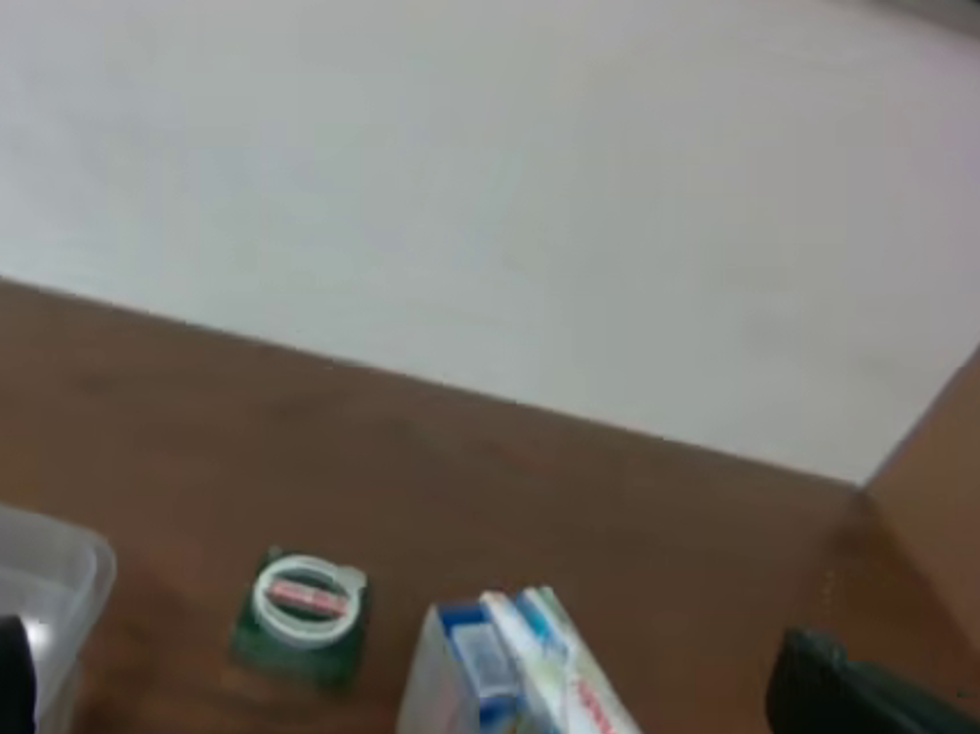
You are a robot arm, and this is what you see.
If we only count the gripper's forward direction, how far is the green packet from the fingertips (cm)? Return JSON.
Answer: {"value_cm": 23.9}
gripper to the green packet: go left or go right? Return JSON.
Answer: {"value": "left"}
